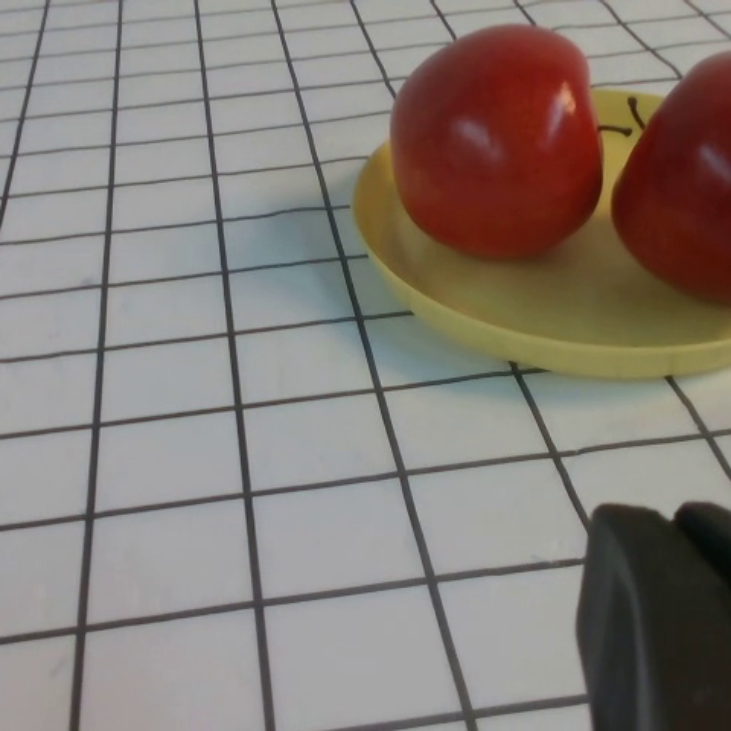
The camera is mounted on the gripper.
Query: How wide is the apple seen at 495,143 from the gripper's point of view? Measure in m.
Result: roughly 0.072 meters
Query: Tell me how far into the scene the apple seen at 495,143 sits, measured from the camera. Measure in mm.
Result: Approximately 309 millimeters.
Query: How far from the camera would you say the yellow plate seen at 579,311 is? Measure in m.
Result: It's roughly 0.333 meters from the lens.
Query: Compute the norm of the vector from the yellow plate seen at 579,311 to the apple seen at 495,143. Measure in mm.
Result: Close to 69 millimeters.
